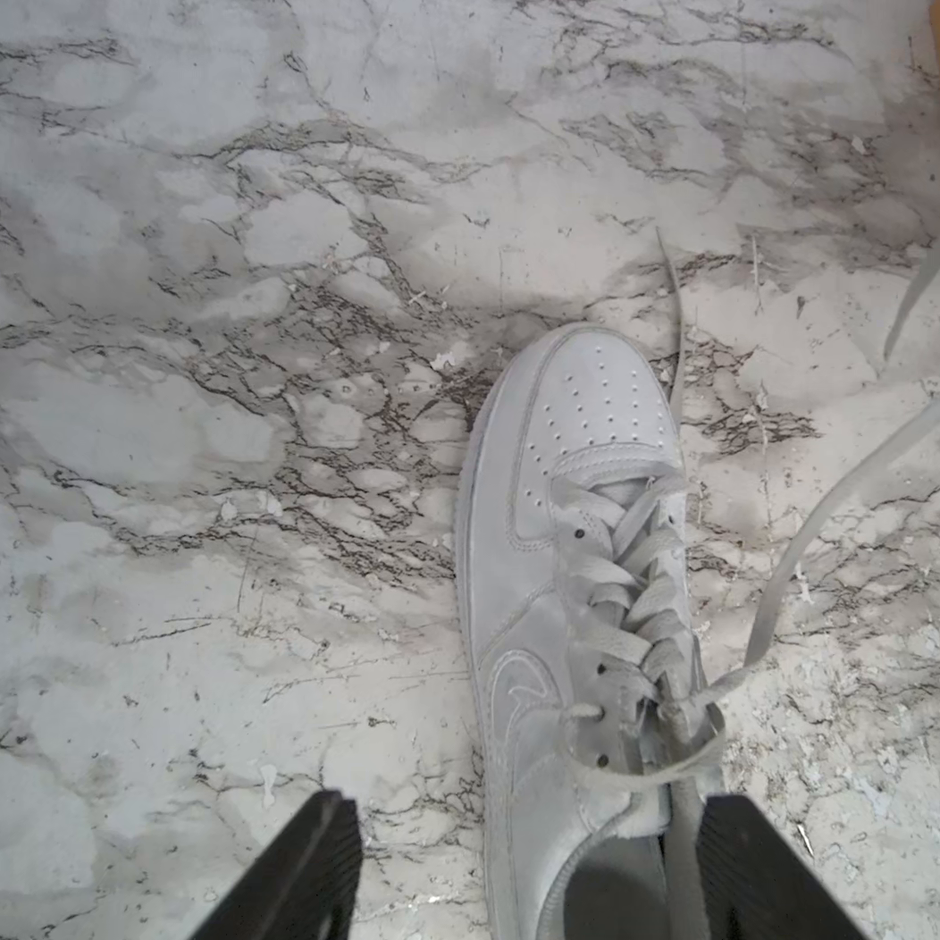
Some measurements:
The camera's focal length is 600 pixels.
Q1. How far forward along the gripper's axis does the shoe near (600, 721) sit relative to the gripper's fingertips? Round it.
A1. Along the tool axis, the shoe near (600, 721) sits beyond the tool tip by 0.08 m.

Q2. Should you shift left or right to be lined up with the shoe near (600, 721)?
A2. The shoe near (600, 721) lies to the gripper's right.

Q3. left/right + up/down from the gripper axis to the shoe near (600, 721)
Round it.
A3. The sideways and vertical offset from the gripper's axis to the shoe near (600, 721) is 0.02 m right and 0.07 m down.

